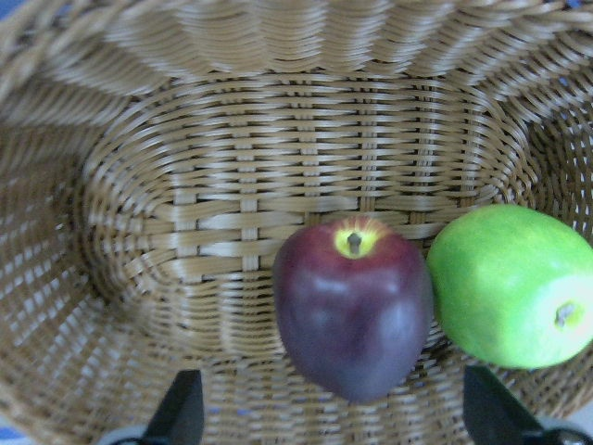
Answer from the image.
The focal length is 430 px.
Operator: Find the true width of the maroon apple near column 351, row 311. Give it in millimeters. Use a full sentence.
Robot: To fit around the maroon apple near column 351, row 311, the fingers should spread 72 millimeters.
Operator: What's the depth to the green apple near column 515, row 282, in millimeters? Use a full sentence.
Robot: Seen from the camera, the green apple near column 515, row 282 lies at a depth of 195 millimeters.
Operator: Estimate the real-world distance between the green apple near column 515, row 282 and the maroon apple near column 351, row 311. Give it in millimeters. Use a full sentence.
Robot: A straight line from the green apple near column 515, row 282 to the maroon apple near column 351, row 311 would be 78 millimeters long.
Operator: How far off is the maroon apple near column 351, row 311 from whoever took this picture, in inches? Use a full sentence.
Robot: The camera is separated from the maroon apple near column 351, row 311 by 7.2 inches.
